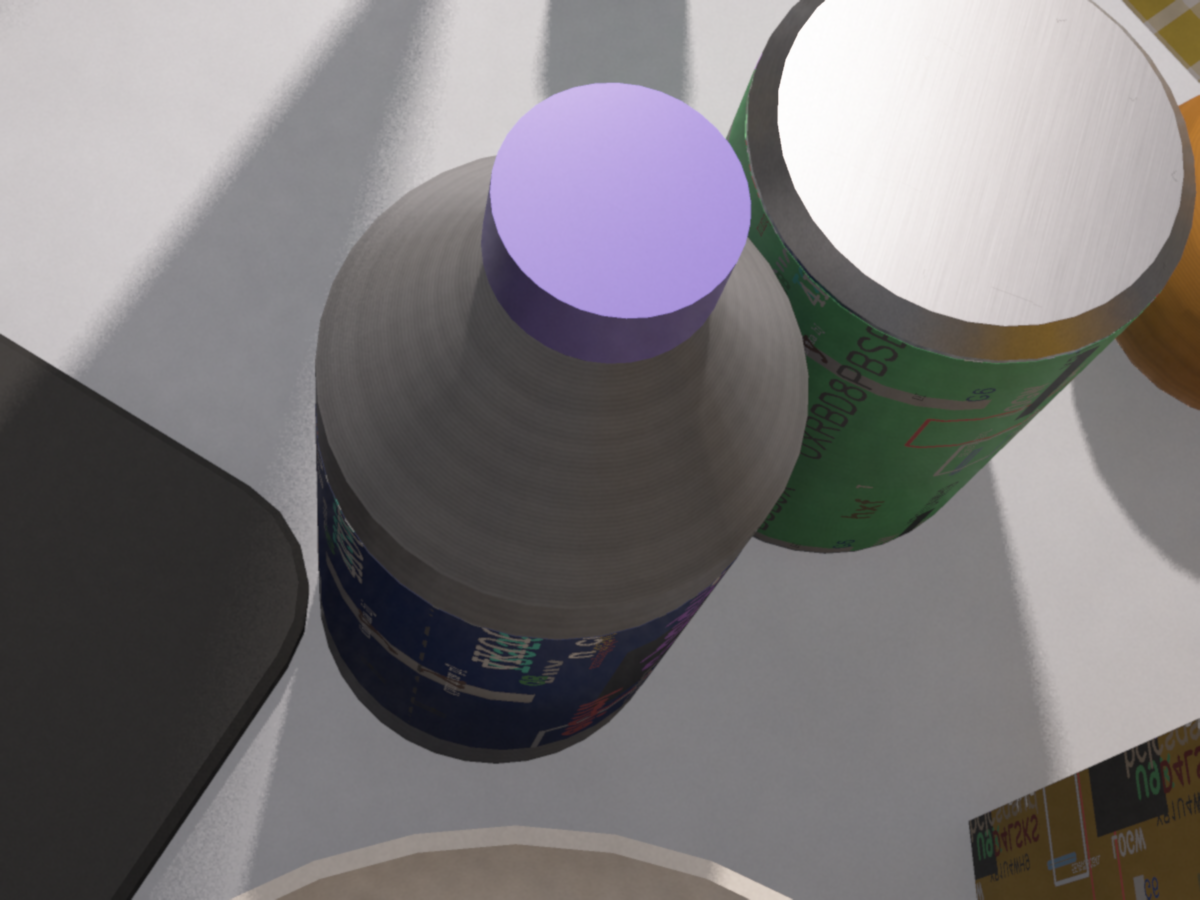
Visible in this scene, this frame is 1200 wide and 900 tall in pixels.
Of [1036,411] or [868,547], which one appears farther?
[868,547]

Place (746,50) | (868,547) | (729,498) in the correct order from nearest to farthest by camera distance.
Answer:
(729,498) → (868,547) → (746,50)

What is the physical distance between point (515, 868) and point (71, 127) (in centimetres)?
18.9

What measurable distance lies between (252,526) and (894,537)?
5.09 inches

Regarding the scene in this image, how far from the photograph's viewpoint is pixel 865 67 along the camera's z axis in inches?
11.07

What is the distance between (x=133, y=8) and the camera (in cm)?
39.1

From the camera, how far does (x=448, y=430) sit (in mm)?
226

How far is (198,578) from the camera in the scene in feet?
1.114

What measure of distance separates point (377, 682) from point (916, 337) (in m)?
0.116

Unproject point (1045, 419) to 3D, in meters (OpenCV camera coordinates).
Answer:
(0.097, -0.007, 0.388)

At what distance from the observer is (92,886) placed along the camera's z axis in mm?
318

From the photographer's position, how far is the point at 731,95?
40.5 centimetres

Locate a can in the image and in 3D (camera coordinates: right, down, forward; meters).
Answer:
(949, 233), at (0.053, -0.033, 0.273)

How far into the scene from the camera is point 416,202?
248 mm

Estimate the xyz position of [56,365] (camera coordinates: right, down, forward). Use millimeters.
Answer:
(-110, -17, 361)

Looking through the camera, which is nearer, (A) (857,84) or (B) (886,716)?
(A) (857,84)

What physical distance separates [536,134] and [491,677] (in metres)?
0.103

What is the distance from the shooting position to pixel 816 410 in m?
0.303
